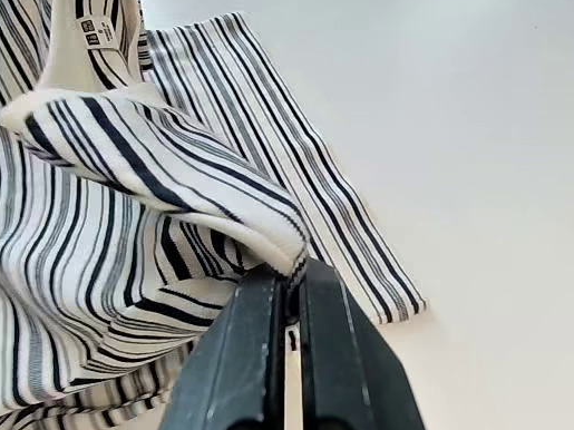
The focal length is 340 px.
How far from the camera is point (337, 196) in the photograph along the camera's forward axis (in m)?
0.244

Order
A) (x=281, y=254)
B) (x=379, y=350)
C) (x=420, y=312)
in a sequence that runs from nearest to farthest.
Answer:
(x=379, y=350), (x=281, y=254), (x=420, y=312)

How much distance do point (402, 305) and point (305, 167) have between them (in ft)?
0.395

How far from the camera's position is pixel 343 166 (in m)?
0.262

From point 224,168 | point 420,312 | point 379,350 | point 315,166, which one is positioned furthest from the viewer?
point 315,166

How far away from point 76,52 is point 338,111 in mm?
192

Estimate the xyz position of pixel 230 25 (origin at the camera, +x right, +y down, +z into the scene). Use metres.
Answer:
(-0.056, -0.188, 0.359)

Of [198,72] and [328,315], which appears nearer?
[328,315]

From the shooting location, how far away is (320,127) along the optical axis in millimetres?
284

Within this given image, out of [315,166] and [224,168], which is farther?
[315,166]

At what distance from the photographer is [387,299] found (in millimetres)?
206

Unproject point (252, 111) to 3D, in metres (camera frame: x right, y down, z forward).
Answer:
(-0.028, -0.084, 0.288)

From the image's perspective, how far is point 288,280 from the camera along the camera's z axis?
0.081 meters

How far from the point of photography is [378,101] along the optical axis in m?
0.310

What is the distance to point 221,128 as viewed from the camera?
27.6cm

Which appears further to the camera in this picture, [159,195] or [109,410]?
[109,410]

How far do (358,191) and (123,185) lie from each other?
18.9cm

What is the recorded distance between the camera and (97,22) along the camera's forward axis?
0.177 m

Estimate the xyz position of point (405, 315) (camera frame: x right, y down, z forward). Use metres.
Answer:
(0.073, 0.062, 0.201)

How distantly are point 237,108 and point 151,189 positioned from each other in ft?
0.724

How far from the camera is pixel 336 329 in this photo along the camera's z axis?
64 mm

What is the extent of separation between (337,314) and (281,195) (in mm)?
44

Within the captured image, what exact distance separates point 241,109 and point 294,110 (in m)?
0.044
